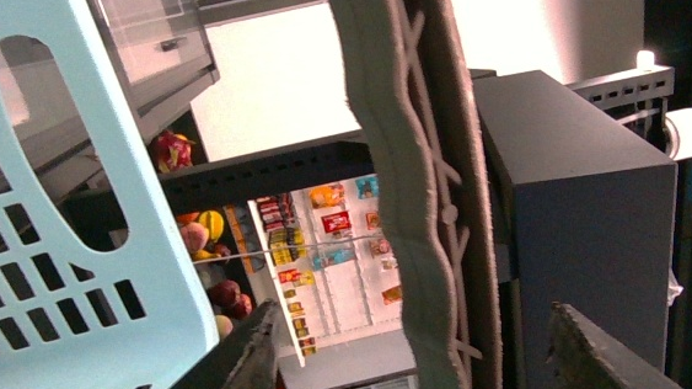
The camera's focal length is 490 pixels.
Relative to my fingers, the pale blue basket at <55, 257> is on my left.
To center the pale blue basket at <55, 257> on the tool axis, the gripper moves 16.1 centimeters left and 6.5 centimeters down.
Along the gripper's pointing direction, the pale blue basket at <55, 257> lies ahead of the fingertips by 11.5 centimeters.
